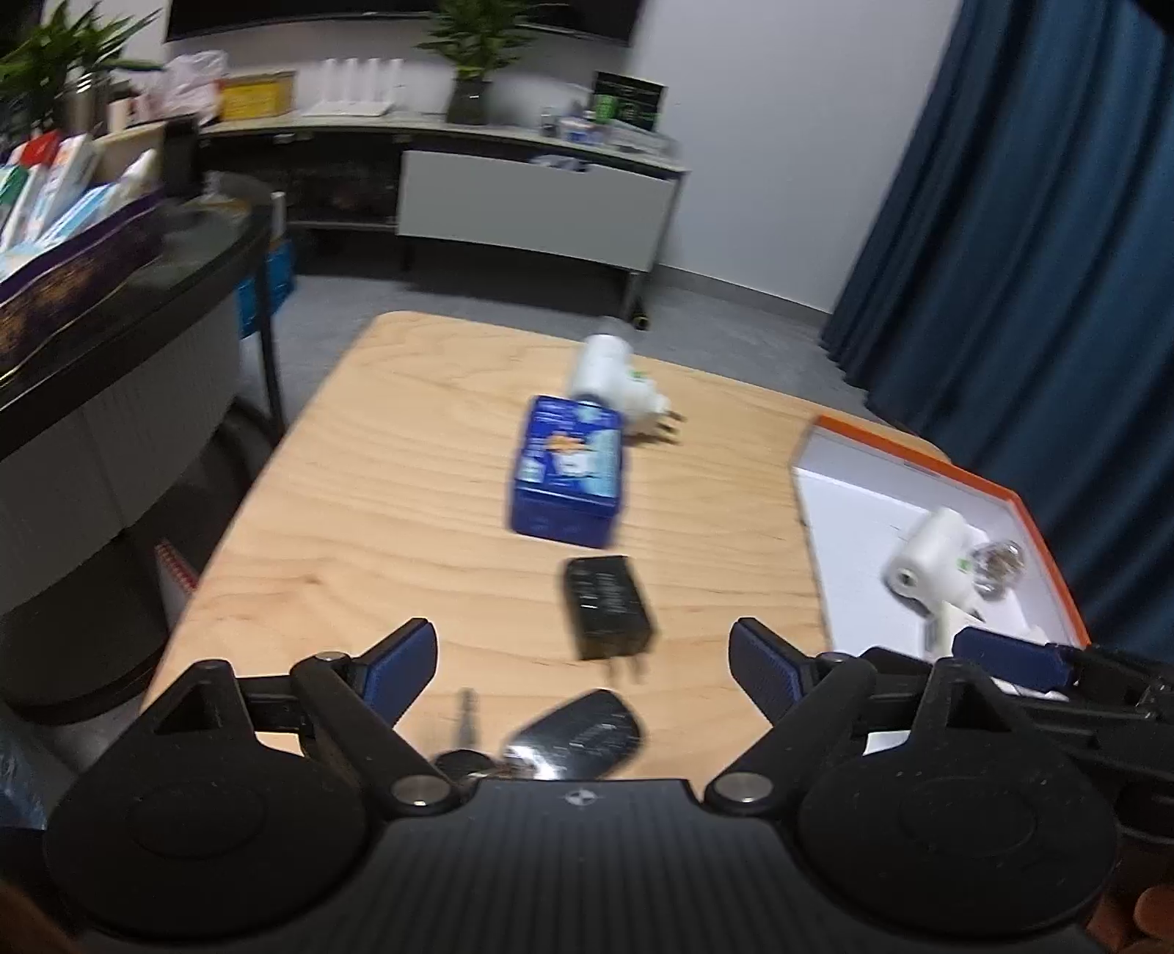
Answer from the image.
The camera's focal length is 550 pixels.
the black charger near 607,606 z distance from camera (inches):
9
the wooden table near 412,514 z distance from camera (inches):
11
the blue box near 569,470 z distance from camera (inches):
11
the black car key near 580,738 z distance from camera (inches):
8
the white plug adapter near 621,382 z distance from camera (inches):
13
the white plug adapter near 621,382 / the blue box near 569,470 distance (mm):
85
